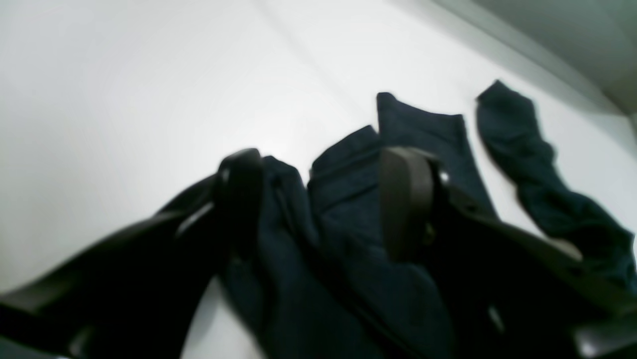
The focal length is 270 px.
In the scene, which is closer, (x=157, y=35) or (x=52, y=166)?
(x=52, y=166)

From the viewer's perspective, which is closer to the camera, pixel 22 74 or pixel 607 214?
pixel 22 74

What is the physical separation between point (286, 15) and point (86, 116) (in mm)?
193

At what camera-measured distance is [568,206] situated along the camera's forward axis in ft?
0.868

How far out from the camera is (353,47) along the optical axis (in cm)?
27.6

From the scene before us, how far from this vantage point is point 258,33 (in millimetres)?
241

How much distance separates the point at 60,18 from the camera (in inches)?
7.27

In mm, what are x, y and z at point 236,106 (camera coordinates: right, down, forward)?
(-65, -56, 199)

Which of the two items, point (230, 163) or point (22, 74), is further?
point (22, 74)

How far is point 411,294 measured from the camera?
171 mm

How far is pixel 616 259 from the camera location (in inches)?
10.17

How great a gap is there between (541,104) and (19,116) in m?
0.519

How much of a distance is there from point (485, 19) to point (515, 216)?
0.344 m

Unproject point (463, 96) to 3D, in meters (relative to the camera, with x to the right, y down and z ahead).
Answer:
(0.157, -0.097, 0.303)

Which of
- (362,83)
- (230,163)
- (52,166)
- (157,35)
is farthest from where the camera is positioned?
(362,83)

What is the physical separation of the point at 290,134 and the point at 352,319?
131 mm

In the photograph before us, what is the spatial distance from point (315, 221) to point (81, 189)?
5.12 inches

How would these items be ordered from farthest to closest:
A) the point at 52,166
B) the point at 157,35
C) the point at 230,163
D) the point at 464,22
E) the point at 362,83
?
1. the point at 464,22
2. the point at 362,83
3. the point at 157,35
4. the point at 52,166
5. the point at 230,163

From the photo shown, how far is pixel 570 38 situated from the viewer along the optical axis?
1.400 feet

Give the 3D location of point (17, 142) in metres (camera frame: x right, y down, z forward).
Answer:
(-0.167, -0.021, 0.144)

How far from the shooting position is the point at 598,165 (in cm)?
34.9

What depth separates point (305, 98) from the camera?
22.5 centimetres

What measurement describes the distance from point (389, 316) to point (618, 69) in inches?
23.53
